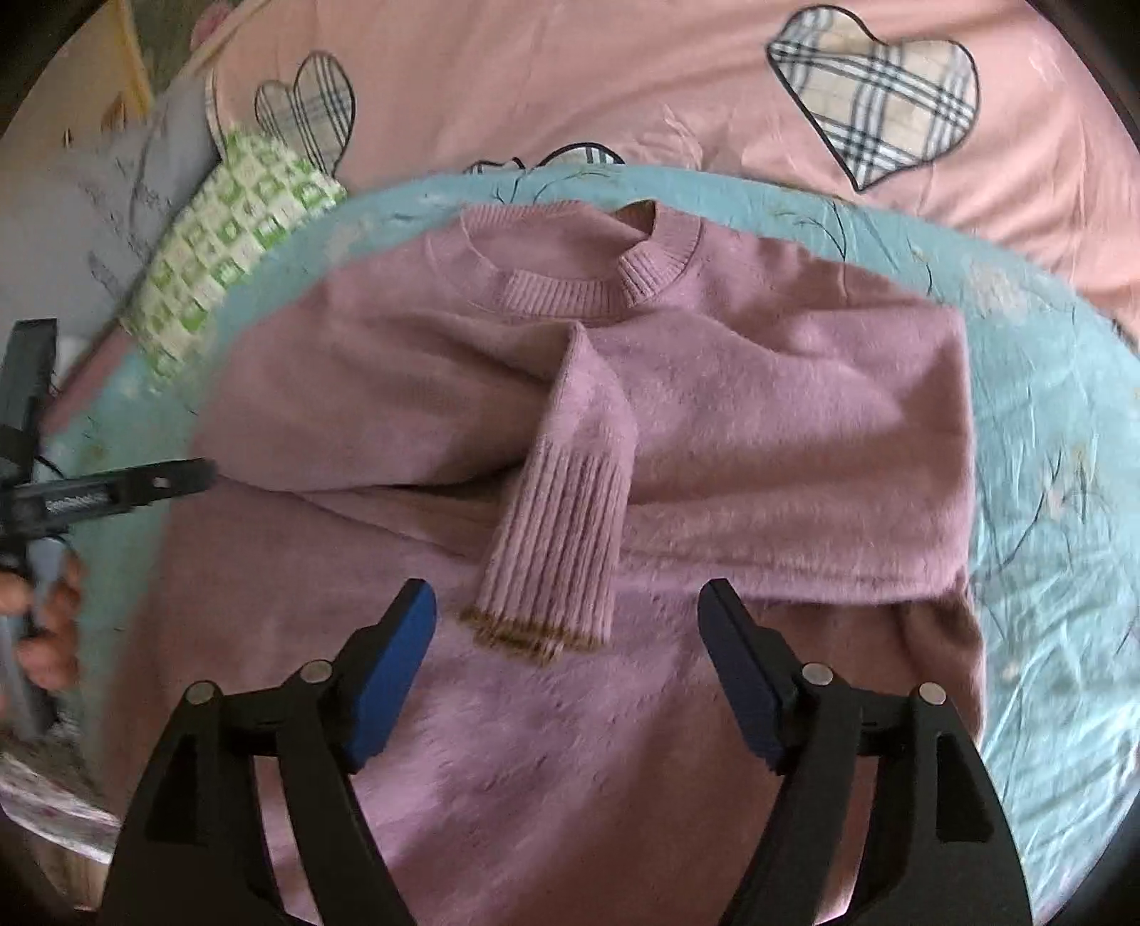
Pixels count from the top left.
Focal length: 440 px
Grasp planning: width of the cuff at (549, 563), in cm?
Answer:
Approximately 4.1 cm.
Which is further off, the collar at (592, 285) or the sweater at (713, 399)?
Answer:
The collar is further away.
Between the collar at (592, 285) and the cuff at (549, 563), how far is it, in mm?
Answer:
About 162 mm apart.
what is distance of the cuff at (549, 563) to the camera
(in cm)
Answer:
14.1 cm.
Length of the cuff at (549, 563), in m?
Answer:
My estimate is 0.074 m.
